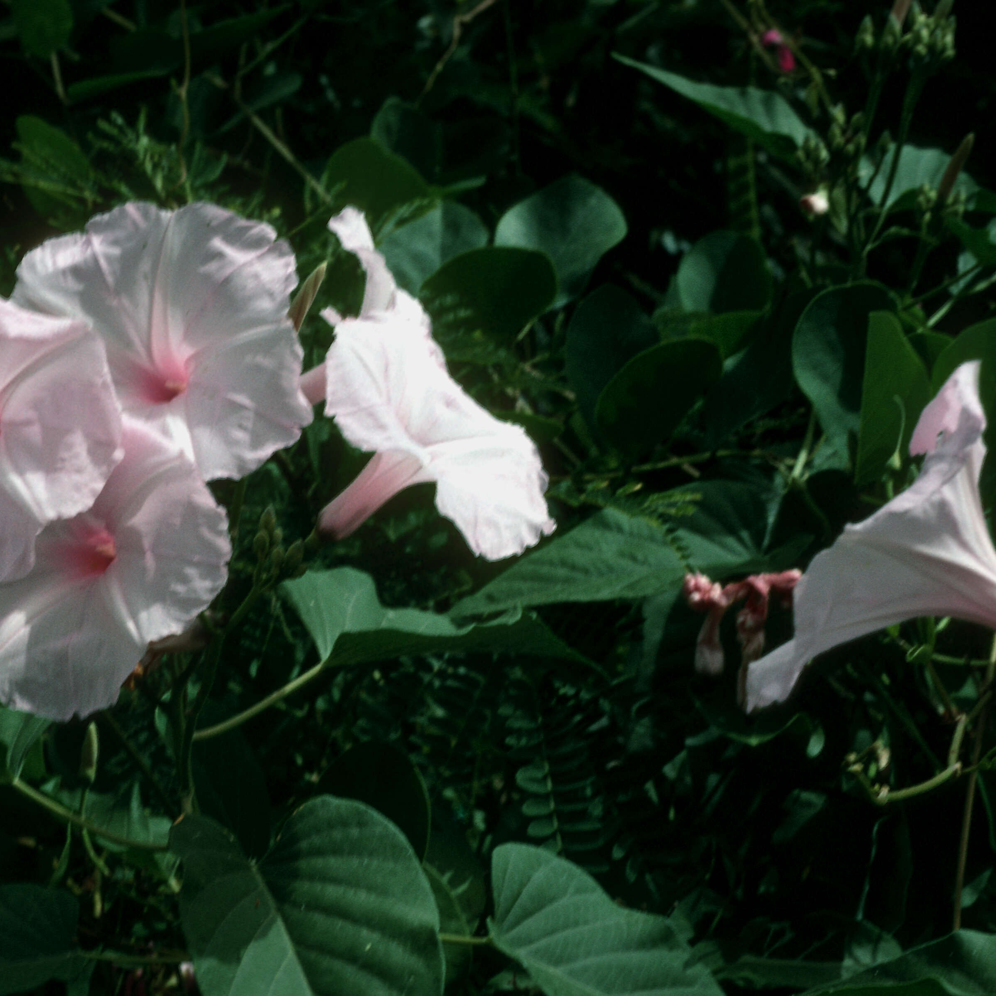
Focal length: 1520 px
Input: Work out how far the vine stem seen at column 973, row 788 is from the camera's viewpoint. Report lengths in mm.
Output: 369
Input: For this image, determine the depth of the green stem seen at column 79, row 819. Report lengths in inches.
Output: 13.8
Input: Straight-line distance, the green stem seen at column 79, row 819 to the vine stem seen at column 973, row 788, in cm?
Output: 21.5
